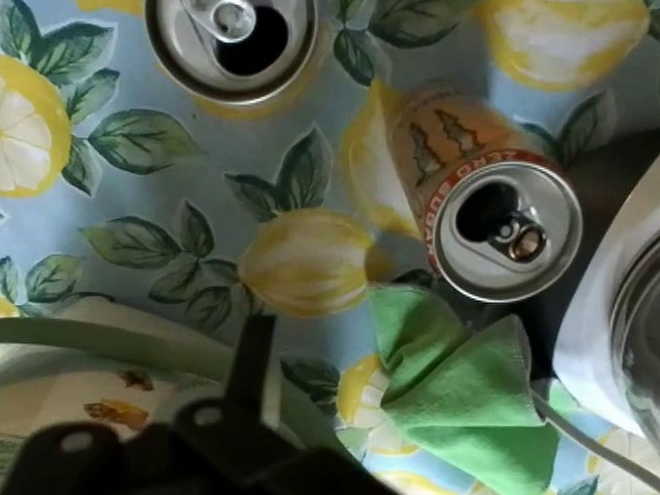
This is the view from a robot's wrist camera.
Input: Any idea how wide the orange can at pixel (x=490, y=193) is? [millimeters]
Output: 53 mm
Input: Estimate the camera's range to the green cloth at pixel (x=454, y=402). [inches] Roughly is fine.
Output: 17 in
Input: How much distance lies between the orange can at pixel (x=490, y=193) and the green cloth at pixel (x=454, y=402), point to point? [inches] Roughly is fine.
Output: 8 in
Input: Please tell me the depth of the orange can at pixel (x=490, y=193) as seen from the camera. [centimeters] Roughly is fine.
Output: 26 cm
